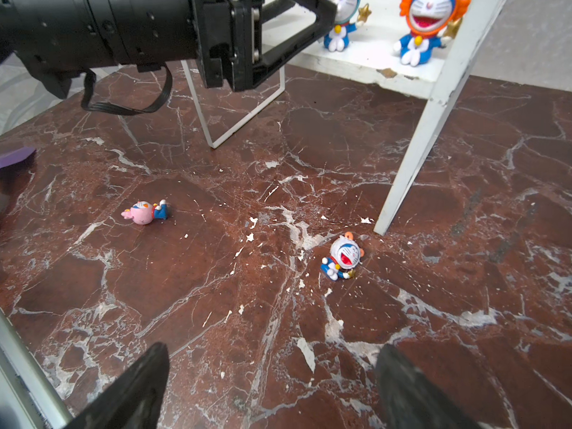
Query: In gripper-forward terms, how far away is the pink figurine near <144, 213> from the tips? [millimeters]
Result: 216 millimeters
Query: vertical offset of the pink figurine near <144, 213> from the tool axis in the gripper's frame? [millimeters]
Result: 49 millimeters down
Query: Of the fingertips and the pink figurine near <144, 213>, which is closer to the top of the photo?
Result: the pink figurine near <144, 213>
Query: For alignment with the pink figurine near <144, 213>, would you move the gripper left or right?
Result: left
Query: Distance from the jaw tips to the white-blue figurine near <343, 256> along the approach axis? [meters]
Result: 0.139 meters
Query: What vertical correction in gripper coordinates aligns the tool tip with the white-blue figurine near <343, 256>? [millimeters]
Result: 57 millimeters down
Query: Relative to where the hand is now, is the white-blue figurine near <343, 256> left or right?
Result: right
